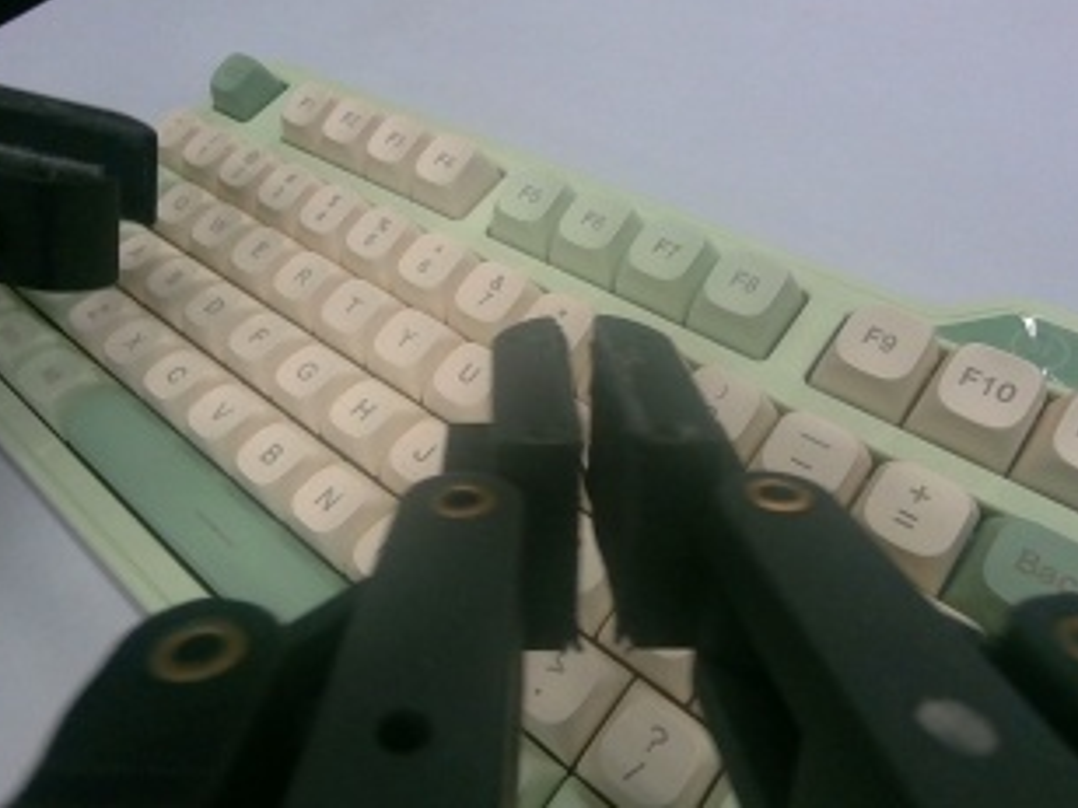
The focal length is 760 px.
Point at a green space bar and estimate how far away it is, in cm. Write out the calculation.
Location: (246, 554)
Endpoints: (165, 543), (226, 476)
Apparent span = sqrt((226 - 165)**2 + (543 - 476)**2) = 91 px
True span ~ 1.8 cm
Distance from the camera = focal length * true span / apparent span = 760 * 1.8 / 91 = 15.0 cm
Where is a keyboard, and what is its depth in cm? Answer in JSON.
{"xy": [218, 400], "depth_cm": 17.1}
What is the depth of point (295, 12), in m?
0.341
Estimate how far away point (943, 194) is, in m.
0.211
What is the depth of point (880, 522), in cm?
12.5
